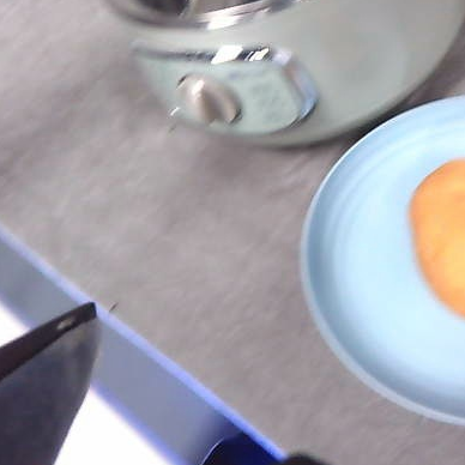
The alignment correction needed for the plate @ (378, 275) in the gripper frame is 0.054 m to the right and 0.084 m down.
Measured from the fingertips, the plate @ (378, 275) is 0.208 m away.
